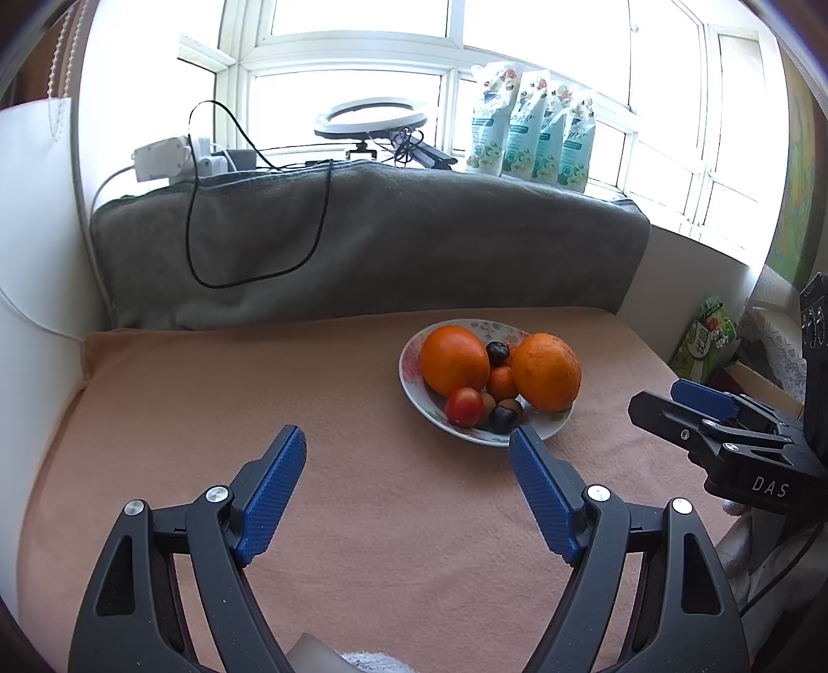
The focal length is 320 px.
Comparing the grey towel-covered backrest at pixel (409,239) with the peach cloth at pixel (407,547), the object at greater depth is the grey towel-covered backrest.
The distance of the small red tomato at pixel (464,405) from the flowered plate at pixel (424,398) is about 4 cm.
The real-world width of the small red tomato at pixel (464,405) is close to 3 cm.
